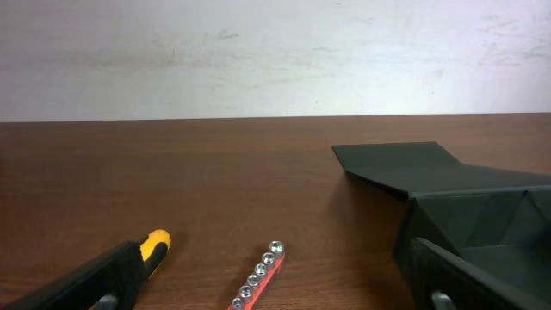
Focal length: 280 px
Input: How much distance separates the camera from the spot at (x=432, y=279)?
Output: 8.0 cm
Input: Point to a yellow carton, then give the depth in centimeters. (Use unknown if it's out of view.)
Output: unknown
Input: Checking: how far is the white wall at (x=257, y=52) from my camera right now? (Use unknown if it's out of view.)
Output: 54.8 cm
